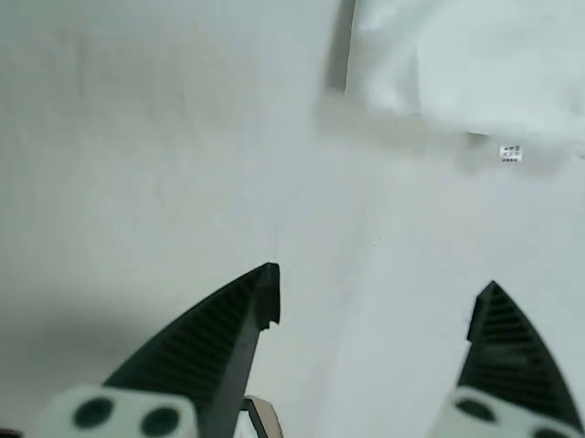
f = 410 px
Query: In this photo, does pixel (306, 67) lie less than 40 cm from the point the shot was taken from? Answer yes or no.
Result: yes
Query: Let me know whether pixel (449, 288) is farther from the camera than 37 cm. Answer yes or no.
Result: no
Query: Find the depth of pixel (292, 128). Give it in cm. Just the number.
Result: 24.6
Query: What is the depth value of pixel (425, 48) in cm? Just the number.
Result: 21.1
